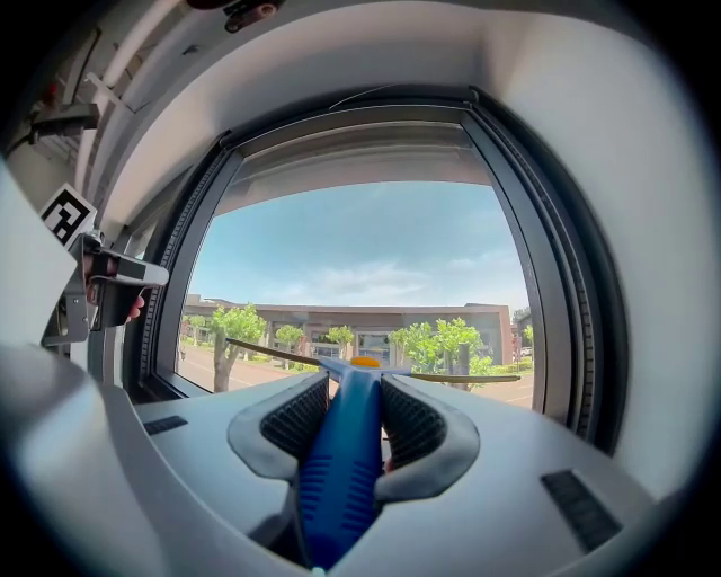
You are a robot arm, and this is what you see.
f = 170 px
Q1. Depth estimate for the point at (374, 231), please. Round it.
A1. 39 cm.

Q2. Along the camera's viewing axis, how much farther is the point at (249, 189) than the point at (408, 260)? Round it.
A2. 18 cm.

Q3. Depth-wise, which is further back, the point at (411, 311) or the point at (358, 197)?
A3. The point at (358, 197).

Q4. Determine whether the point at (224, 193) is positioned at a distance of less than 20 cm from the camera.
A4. No.

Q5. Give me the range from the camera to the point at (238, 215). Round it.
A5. 51 cm.

